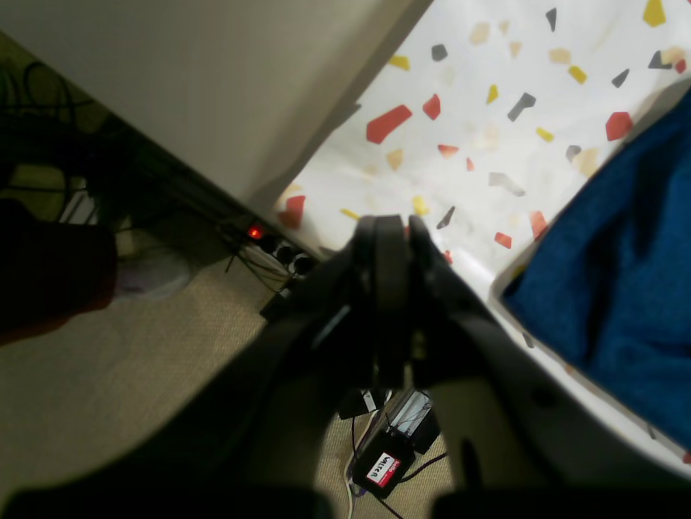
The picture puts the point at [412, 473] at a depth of 1.03 metres.
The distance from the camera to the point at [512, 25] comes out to 0.17 metres.
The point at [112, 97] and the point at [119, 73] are 0.01 metres apart.
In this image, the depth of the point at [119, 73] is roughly 0.17 metres.
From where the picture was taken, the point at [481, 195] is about 0.18 metres away.
